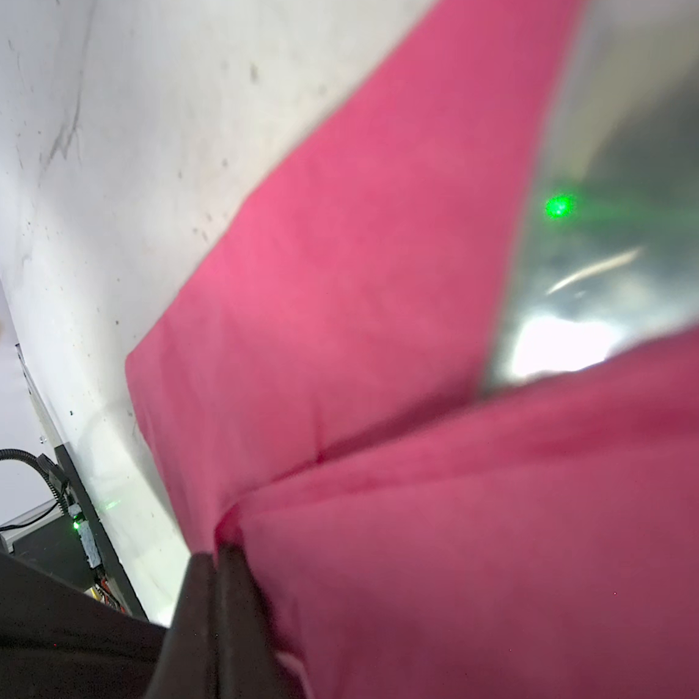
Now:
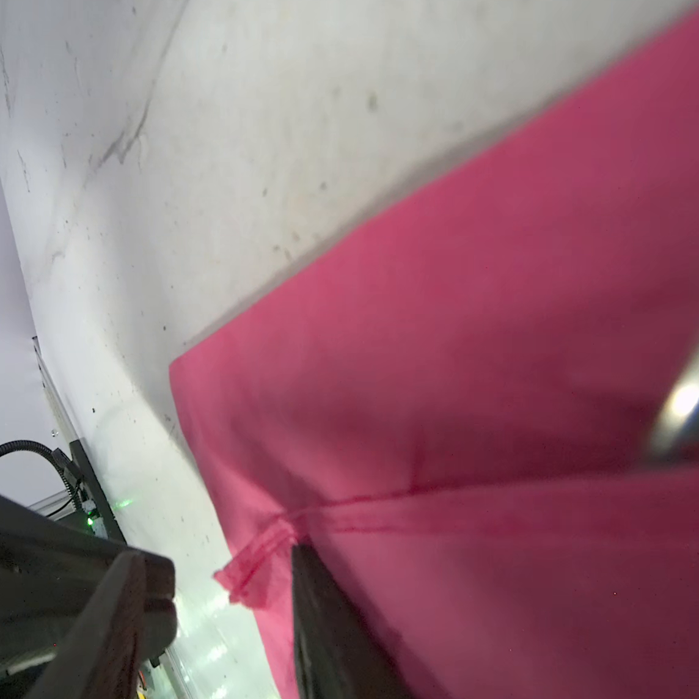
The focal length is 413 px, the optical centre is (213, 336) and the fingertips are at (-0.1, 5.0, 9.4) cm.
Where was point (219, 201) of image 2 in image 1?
[145, 188]
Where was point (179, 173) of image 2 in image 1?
[112, 163]
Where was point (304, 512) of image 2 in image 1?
[239, 500]
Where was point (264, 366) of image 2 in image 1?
[196, 353]
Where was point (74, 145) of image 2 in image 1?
[26, 145]
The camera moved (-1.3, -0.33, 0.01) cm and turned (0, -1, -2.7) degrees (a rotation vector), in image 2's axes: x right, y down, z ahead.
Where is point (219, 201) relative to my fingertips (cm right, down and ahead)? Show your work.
Match in image 1: (145, 188)
Lens distortion: small
With the camera's turn undone = (145, 188) rotated by (0, 1, 2.7) degrees = (159, 186)
Shift in x = 159 - 219 = -60 px
Pixels from centre = 159 - 213 = -54 px
Depth = (focal length * move right - pixels from centre * move ahead) / shift = (413 * (-1.3) - (-54) * 0.01) / (-60) = (-536.9 - (-0.54)) / (-60) = -536.36 / (-60) = 8.9 cm
Right of the camera: about 0.1 cm
Down from the camera: about -2.7 cm
From the fingertips = (right, down, depth) - fingertips = (0.1, -2.7, 8.9) - (-0.1, 5.0, 9.4) = (0.2, -7.7, -0.5) cm
Would closing now pinch that exact spot? no
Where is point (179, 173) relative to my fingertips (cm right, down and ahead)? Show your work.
Match in image 1: (112, 163)
Lens distortion: small
With the camera's turn undone = (112, 163) rotated by (0, 1, 2.7) degrees = (128, 159)
Shift in x = 128 - 179 = -51 px
Pixels from centre = 128 - 213 = -85 px
Depth = (focal length * move right - pixels from centre * move ahead) / shift = (413 * (-1.3) - (-85) * 0.01) / (-51) = (-536.9 - (-0.85)) / (-51) = -536.05 / (-51) = 10.5 cm
Right of the camera: about -0.8 cm
Down from the camera: about -3.9 cm
From the fingertips = (right, down, depth) - fingertips = (-0.8, -3.9, 10.5) - (-0.1, 5.0, 9.4) = (-0.7, -8.9, 1.1) cm
Would closing now pinch that exact spot? no
